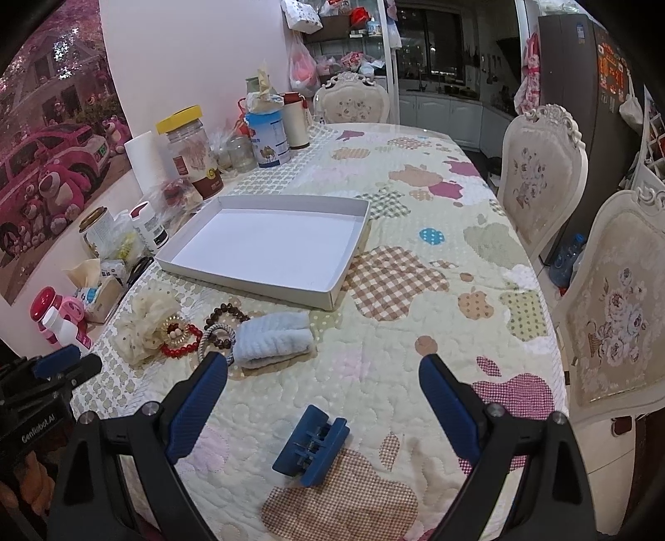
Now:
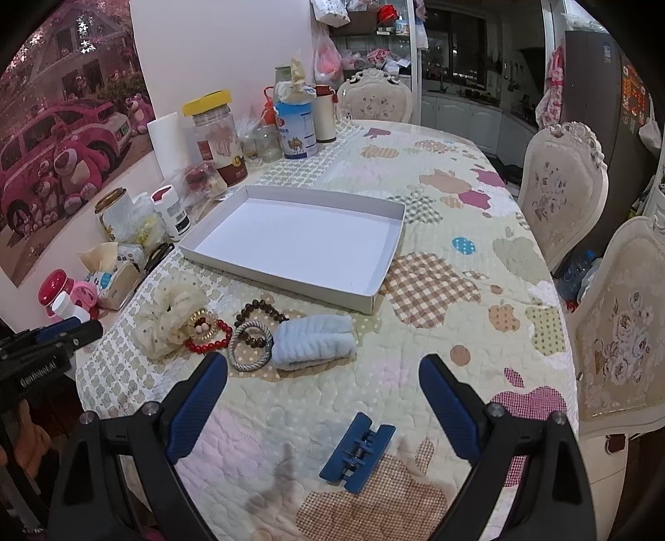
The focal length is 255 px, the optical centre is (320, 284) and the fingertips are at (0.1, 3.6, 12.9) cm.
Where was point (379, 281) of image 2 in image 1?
[338, 276]
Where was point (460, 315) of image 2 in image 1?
[426, 305]
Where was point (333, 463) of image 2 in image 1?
[285, 456]
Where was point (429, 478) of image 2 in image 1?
[396, 475]
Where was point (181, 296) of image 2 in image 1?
[155, 304]
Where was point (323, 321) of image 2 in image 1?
[278, 318]
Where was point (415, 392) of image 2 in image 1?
[377, 385]
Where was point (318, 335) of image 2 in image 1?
[274, 332]
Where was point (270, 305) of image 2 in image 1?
[237, 308]
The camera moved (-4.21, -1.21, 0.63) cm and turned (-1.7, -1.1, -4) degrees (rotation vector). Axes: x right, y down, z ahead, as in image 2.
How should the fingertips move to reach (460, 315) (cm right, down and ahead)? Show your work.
In image 1: (426, 305)
Lens distortion: too large to triangulate
Estimated depth: about 27.9 cm
Right of the camera: about 17.3 cm
Down from the camera: about 3.8 cm
From the fingertips = (right, down, depth) - fingertips = (17.3, 3.8, 27.9) - (0.1, 3.6, 12.9) = (17.2, 0.2, 15.0) cm
Is that point where the fingertips would close? no
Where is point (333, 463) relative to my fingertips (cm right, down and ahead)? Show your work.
In image 1: (285, 456)
Lens distortion: too large to triangulate
Estimated depth: about 15.8 cm
Right of the camera: about 0.9 cm
Down from the camera: about 13.5 cm
From the fingertips = (right, down, depth) - fingertips = (0.9, 13.5, 15.8) - (0.1, 3.6, 12.9) = (0.8, 9.9, 2.9) cm
Is that point where the fingertips would close? no
